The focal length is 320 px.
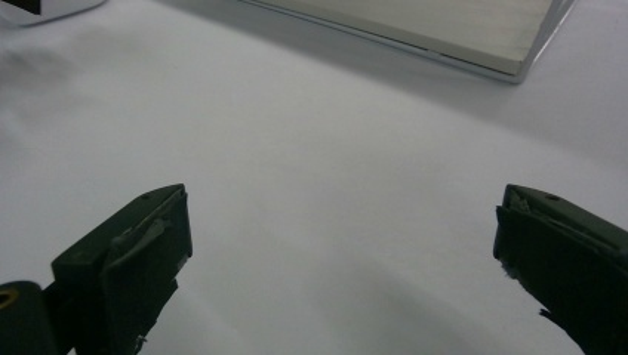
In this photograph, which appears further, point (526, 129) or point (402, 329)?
point (526, 129)

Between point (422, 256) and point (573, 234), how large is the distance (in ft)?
0.251

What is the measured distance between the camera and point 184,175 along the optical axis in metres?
0.185

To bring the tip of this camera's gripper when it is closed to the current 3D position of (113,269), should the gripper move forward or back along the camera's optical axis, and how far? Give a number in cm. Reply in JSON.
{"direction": "back", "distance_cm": 5.3}

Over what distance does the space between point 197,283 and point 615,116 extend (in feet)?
0.783

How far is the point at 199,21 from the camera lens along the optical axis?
12.09 inches

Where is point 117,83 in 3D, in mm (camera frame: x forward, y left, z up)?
(253, 155, 75)

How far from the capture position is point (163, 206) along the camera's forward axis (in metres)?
0.078

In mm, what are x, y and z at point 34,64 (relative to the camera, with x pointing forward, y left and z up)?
(283, 246, 101)

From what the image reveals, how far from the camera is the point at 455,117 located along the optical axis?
0.626 ft

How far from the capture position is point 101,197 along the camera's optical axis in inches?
7.14

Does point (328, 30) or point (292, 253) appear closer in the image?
point (292, 253)

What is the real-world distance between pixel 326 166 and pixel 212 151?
7.1cm

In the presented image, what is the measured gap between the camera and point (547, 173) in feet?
0.524

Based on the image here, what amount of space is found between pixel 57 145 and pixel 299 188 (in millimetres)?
173

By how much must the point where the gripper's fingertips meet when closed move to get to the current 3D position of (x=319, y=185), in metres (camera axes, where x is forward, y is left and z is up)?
(0.058, 0.006, 0.004)

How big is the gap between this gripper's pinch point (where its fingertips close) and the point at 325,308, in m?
0.049

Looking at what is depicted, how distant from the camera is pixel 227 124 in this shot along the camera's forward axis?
0.209 metres

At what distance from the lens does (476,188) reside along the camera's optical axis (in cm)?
15.9

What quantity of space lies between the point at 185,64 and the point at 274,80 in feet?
0.275

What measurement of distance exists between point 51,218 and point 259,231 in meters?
0.121

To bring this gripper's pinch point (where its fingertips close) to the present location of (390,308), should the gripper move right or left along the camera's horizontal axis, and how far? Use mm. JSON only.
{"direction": "right", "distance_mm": 22}

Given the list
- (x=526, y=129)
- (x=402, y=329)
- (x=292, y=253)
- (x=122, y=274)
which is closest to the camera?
(x=122, y=274)

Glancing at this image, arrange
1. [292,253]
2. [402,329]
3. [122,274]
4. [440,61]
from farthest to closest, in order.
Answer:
[440,61]
[292,253]
[402,329]
[122,274]

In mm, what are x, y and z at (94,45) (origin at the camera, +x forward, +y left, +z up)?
(298, 204, 125)

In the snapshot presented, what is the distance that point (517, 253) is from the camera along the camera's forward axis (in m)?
0.082

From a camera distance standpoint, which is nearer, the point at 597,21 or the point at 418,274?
the point at 418,274
